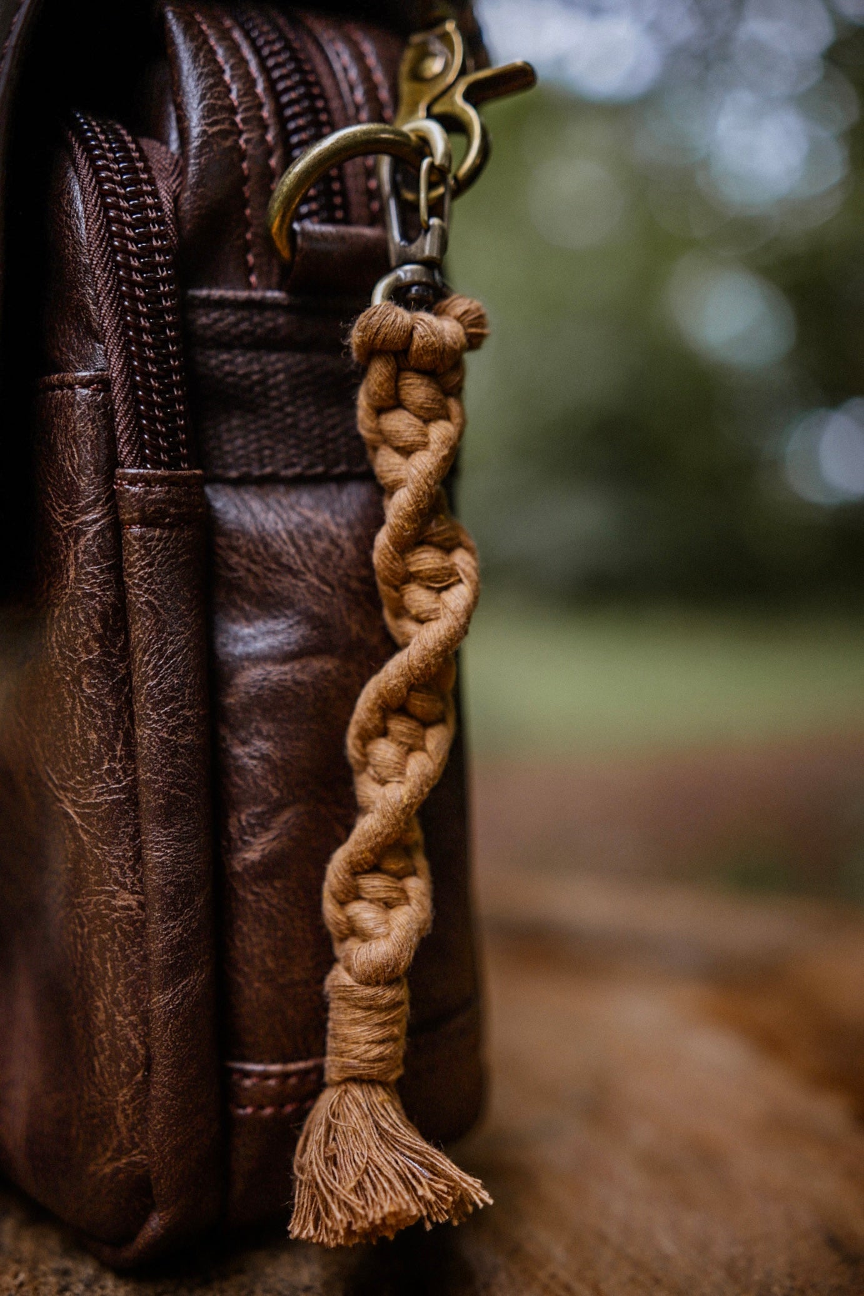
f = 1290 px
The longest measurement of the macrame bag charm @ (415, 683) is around 18.3 centimetres.
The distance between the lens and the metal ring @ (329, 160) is 19.3 centimetres.
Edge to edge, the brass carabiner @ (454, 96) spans 2.3 centimetres.
